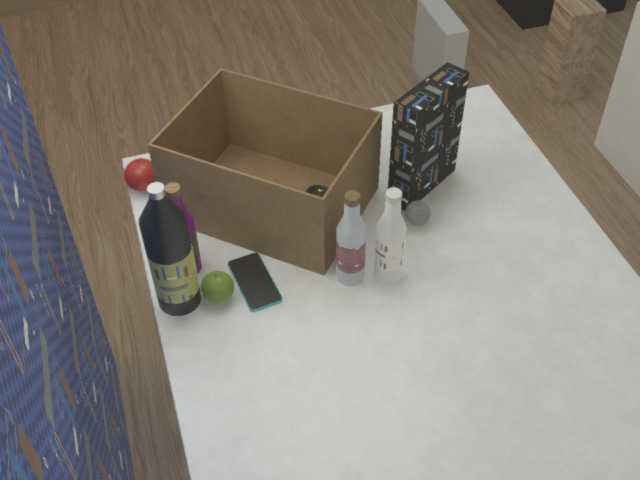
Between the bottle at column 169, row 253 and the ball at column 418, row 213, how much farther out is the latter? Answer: roughly 26cm
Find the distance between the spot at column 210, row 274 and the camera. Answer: roughly 160cm
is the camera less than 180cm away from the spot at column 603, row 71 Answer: no
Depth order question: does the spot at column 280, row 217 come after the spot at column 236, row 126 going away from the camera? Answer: no
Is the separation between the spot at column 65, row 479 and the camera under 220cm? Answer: yes
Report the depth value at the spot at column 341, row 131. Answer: roughly 178cm
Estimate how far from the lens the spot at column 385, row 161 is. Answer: roughly 193cm
